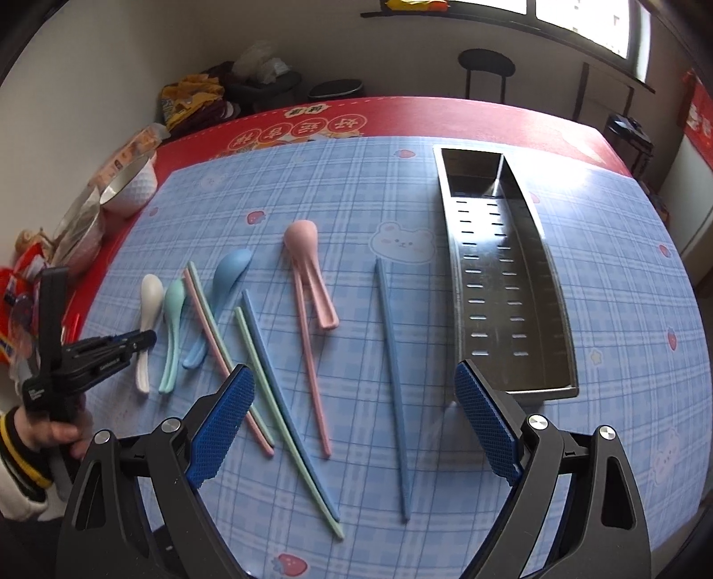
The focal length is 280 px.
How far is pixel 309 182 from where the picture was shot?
344 mm

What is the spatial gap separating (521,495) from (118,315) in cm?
45.1

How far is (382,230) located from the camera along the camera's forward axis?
0.281m

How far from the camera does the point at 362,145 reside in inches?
14.73

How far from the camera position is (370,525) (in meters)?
0.149

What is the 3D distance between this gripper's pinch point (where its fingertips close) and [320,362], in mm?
97

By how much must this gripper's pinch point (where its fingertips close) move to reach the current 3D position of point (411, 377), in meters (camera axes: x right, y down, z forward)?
(0.045, 0.027, 0.074)

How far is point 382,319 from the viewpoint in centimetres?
23.2

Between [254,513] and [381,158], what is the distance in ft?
1.418

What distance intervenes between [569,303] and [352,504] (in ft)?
0.851

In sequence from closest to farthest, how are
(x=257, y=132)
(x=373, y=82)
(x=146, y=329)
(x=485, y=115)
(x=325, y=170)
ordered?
(x=146, y=329)
(x=325, y=170)
(x=485, y=115)
(x=257, y=132)
(x=373, y=82)

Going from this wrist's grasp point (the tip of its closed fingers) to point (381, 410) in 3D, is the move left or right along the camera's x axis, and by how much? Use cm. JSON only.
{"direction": "right", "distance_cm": 2.1}

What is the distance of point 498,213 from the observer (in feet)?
0.886

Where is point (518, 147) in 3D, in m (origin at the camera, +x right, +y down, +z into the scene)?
(0.268, -0.238, 0.334)

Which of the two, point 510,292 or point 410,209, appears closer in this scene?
point 510,292

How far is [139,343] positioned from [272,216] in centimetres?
21.7

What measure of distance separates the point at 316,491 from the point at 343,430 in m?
0.054

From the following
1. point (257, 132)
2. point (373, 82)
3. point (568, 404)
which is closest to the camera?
point (568, 404)

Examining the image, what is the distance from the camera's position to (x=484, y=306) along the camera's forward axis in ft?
0.723

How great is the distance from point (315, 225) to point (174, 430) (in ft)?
0.868

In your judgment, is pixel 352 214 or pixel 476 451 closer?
pixel 476 451

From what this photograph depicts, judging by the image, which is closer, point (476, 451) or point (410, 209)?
point (476, 451)

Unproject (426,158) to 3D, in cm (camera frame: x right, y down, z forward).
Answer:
(10.3, -19.1, 33.8)

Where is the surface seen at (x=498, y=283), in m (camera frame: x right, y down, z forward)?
(0.136, -0.012, 0.229)

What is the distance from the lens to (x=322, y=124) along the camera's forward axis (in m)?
0.442

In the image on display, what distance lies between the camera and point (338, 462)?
0.177 meters

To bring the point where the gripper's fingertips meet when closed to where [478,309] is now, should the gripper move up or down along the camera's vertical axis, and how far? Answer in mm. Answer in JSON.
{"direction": "up", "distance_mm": 24}
